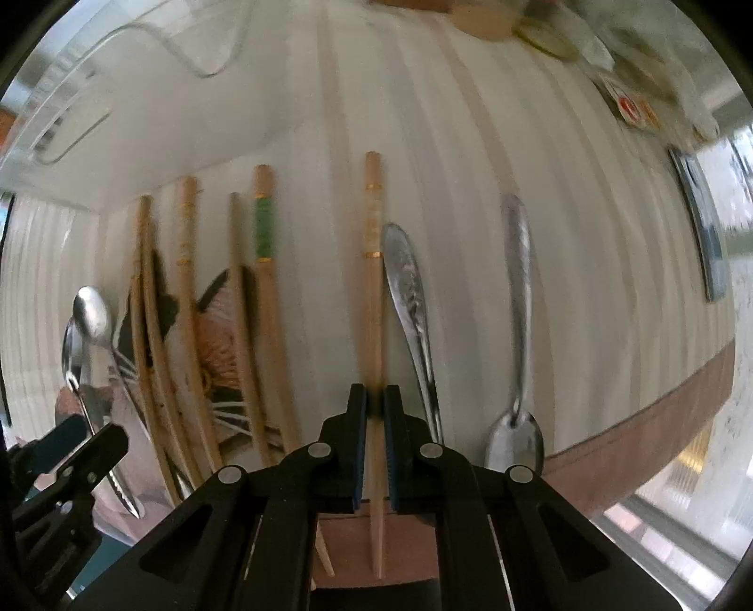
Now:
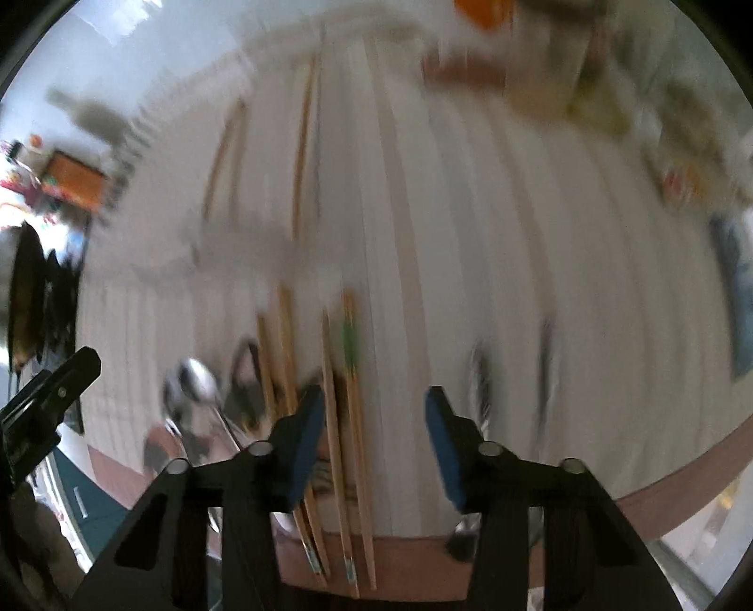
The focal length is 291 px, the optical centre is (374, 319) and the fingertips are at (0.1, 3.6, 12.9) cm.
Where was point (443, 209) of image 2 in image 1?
[377, 88]
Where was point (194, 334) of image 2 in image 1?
[94, 265]
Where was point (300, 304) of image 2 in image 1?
[207, 195]
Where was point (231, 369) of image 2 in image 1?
[128, 292]
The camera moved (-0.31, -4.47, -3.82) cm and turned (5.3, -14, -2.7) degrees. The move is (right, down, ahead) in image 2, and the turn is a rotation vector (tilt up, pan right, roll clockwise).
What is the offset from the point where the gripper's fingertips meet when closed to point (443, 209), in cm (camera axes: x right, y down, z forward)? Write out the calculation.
In image 1: (377, 88)
Lens distortion: too large to triangulate
Estimated depth ≈ 16.7 cm
Right of the camera ≈ 4.2 cm
Down from the camera ≈ -6.8 cm
Offset = (right, down, depth) − fingertips = (4.2, -6.8, 16.7) − (0.1, 3.6, 12.9) = (4.1, -10.4, 3.8) cm
Between the fingers? no
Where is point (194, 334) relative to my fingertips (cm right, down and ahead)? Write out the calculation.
In image 1: (94, 265)
Lens distortion: too large to triangulate
Estimated depth ≈ 20.4 cm
Right of the camera ≈ -14.7 cm
Down from the camera ≈ 1.2 cm
Offset = (right, down, depth) − fingertips = (-14.7, 1.2, 20.4) − (0.1, 3.6, 12.9) = (-14.8, -2.4, 7.5) cm
Between the fingers? no
